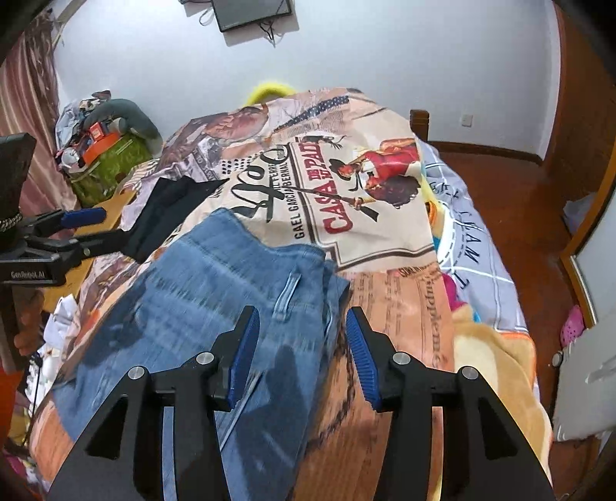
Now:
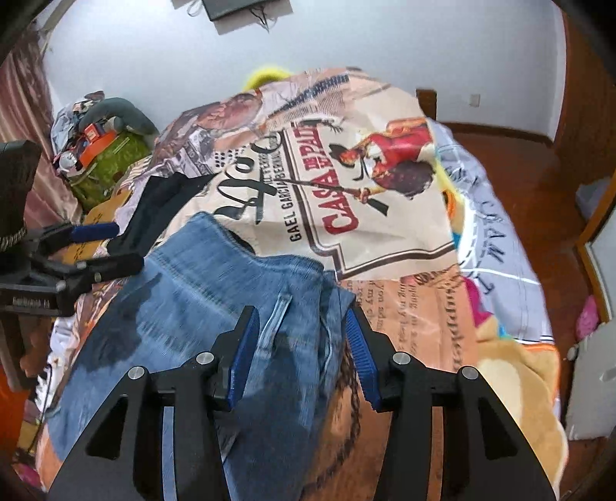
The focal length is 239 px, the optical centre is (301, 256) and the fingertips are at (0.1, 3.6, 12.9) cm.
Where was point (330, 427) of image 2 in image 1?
[330, 389]
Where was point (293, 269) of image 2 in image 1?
[302, 254]
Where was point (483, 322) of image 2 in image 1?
[458, 308]
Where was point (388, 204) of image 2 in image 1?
[378, 212]
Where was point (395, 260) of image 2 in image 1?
[383, 256]
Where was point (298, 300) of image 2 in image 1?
[306, 276]
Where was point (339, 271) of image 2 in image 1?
[335, 265]
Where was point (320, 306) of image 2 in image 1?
[322, 286]
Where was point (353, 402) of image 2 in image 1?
[348, 369]
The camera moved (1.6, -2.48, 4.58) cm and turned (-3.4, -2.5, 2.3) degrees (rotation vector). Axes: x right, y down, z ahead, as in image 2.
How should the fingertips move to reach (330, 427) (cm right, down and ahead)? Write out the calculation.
Match in image 1: (330, 389)
Lens distortion: too large to triangulate
Depth by eye ≈ 14.6 cm
Right of the camera ≈ 2.3 cm
Down from the camera ≈ 13.0 cm
From the fingertips = (right, down, depth) − fingertips = (2.3, 13.0, 14.6) − (0.1, 3.6, 12.9) = (2.2, 9.4, 1.7) cm
Between the fingers? no
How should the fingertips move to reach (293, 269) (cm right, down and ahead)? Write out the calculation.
Match in image 1: (302, 254)
Lens distortion: small
Without the rotation = (302, 254) rotated by (3.4, 2.5, -2.3) degrees = (312, 240)
Disparity in y = 240 − 269 = -29 px
Pixels from centre = 240 − 256 = -16 px
Depth = (focal length × move down − pixels from centre × move ahead) / disparity = (239 × (-2.48) − (-16) × 4.58) / (-29) = (-592.72 − (-73.28)) / (-29) = -519.44 / (-29) = 17.9 cm
Right of the camera = (x − centre x) × depth / focal length = (293 − 301) × 17.9 / 239 = -0.6 cm
Down from the camera = (y − centre y) × depth / focal length = (269 − 256) × 17.9 / 239 = 1.0 cm
From the fingertips = (right, down, depth) − fingertips = (-0.6, 1.0, 17.9) − (0.1, 3.6, 12.9) = (-0.7, -2.6, 5.0) cm
Between the fingers? no
